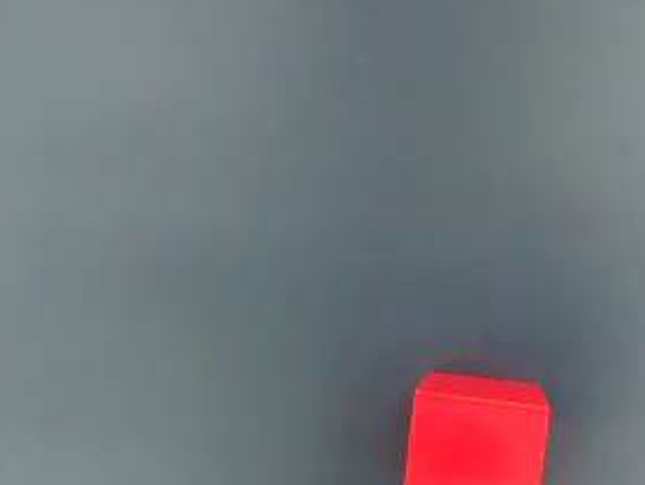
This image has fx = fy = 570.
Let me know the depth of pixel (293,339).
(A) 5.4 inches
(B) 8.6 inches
B

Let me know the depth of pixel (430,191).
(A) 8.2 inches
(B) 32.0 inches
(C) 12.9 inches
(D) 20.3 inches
A

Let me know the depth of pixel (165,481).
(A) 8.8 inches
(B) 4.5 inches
A

